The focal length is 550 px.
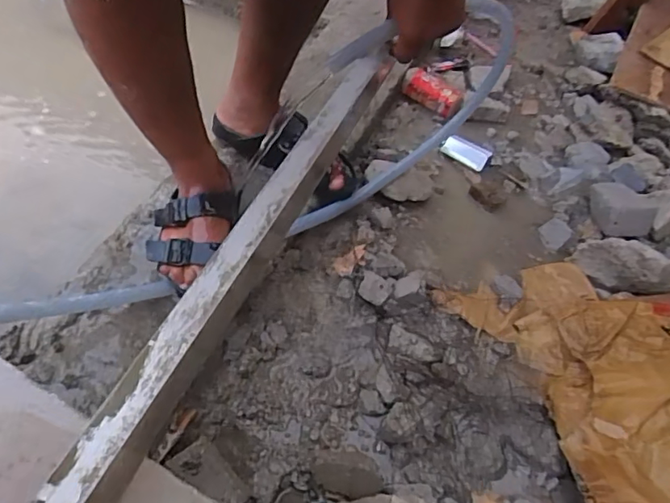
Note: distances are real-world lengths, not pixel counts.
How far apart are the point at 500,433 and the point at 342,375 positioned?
0.213 meters

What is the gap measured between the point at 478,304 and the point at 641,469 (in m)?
0.293

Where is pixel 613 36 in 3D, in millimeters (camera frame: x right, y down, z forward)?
(724, -558, 1430)

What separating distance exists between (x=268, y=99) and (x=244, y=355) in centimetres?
37.5

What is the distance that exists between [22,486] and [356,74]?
1.631 feet

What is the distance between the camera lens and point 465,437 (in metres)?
0.698

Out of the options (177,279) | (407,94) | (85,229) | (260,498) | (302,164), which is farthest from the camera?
(407,94)

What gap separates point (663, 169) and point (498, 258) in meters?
0.487

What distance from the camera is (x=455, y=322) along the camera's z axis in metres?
0.808

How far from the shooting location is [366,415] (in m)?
0.685

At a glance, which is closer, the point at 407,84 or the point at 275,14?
the point at 275,14

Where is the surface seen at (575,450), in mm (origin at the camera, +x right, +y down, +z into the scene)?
(294, 243, 680)

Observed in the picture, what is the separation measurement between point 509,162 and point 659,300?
0.374 metres

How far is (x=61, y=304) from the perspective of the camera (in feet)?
2.009

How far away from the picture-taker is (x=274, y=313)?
747mm

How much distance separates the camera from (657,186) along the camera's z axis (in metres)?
1.102

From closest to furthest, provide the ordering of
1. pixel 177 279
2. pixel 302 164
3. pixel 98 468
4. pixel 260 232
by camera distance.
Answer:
pixel 98 468 → pixel 260 232 → pixel 302 164 → pixel 177 279

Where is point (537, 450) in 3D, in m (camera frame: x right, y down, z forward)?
(0.249, 0.245, 0.686)

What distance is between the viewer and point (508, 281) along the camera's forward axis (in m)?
0.889

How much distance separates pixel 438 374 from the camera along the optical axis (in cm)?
73.7

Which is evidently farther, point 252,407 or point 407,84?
point 407,84

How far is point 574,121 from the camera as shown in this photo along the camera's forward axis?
1.206 metres

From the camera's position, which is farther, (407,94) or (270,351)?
(407,94)
